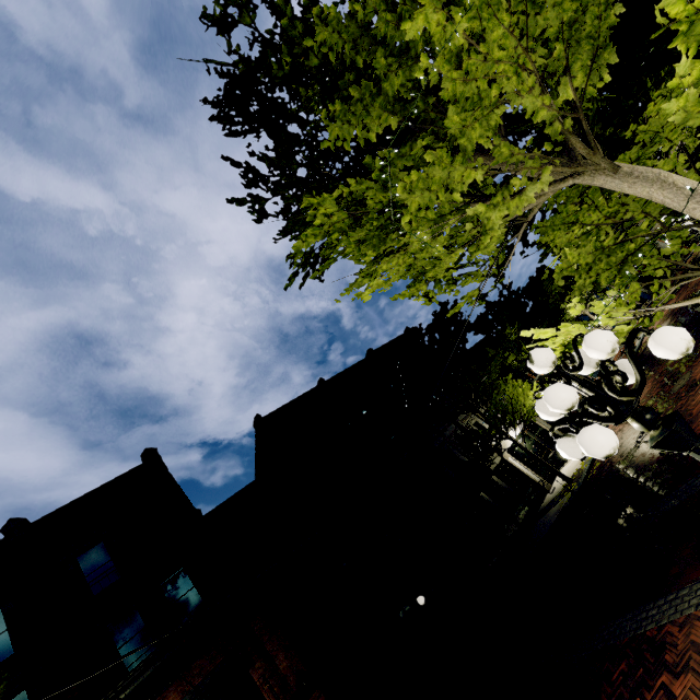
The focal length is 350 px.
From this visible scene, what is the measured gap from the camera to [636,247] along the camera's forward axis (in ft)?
13.6

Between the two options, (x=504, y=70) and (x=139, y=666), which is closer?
(x=504, y=70)

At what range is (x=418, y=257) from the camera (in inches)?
209

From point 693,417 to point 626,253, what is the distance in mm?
9469

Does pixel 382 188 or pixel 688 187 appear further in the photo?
pixel 382 188

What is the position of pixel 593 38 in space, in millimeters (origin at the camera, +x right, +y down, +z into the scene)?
(2276, -2910, 3273)

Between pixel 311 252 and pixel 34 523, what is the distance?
54.0 ft

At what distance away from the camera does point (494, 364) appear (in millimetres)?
19250

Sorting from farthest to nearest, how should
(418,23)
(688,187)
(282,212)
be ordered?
(282,212) → (418,23) → (688,187)

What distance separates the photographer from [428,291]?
6.45 metres

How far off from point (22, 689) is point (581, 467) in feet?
75.2

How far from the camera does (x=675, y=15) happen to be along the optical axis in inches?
84.5

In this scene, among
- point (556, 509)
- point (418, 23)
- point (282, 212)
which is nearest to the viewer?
point (418, 23)

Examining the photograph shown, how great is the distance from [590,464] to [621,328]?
50.2ft

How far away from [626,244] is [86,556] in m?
19.3

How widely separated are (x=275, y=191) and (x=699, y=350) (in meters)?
16.9

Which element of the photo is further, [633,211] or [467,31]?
[633,211]

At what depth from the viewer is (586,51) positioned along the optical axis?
330 centimetres

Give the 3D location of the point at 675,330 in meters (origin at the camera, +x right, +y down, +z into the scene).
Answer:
(2.28, -0.13, 2.45)

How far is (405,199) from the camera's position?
3.62 metres

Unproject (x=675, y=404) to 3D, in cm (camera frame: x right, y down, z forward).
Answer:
(1134, 189, 1220)

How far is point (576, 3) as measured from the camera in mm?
3184

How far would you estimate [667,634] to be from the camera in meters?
5.68
